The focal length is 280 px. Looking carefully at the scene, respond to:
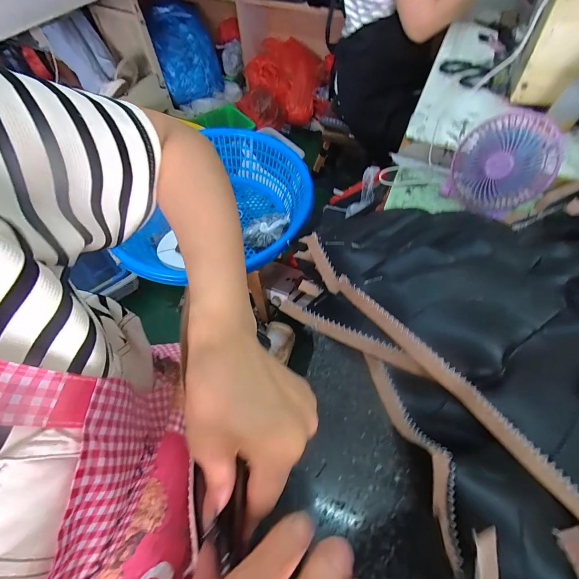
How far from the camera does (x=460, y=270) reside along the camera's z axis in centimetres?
28.0

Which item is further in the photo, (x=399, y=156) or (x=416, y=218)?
(x=399, y=156)

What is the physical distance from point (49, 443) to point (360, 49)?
1.136 metres

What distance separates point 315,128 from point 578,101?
147.8cm

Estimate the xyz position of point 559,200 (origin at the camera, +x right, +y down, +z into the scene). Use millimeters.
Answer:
(445, -147, 452)

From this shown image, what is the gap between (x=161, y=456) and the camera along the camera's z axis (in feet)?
0.957

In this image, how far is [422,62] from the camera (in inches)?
32.86

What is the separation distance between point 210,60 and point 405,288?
1.801m

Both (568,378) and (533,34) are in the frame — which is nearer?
(568,378)

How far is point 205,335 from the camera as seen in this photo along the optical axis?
17.0 centimetres

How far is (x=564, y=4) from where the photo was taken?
44.8cm

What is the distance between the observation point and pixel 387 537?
236 millimetres

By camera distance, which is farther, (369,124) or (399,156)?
(369,124)

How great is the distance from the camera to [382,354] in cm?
29.6

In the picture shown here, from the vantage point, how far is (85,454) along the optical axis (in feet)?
0.557

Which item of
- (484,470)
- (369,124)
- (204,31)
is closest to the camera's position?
(484,470)

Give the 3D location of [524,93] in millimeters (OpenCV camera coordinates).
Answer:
(473, -394, 552)

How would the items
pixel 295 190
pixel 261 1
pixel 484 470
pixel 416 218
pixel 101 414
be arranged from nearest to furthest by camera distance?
pixel 101 414 → pixel 484 470 → pixel 416 218 → pixel 295 190 → pixel 261 1

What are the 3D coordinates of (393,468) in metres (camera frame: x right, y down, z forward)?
(0.098, 0.167, 0.260)

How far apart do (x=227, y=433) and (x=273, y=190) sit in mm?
830

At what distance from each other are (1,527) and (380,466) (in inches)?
10.46

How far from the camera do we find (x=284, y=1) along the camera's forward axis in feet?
4.095

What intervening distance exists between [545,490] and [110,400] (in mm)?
343
